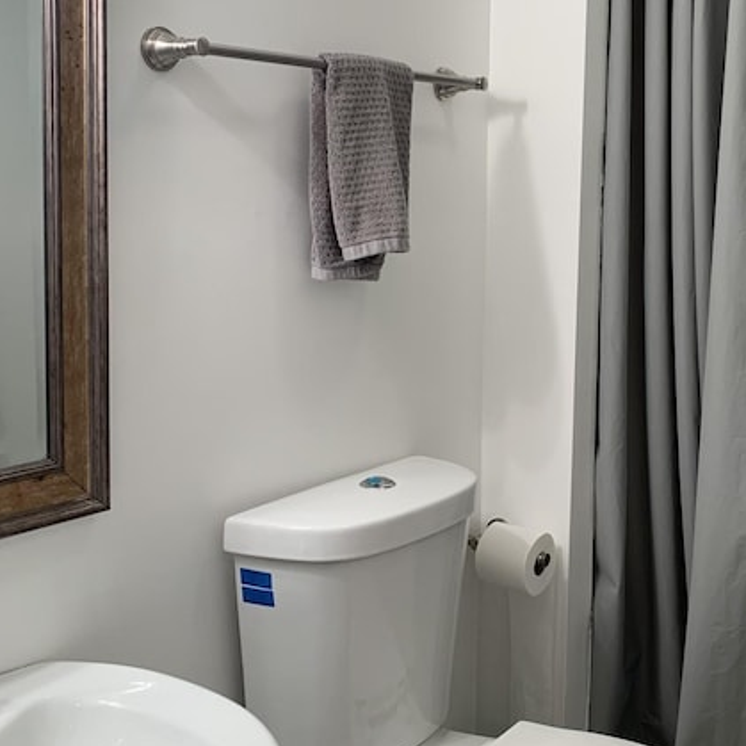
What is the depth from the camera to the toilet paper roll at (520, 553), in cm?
211.3
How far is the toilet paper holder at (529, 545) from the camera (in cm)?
213.3
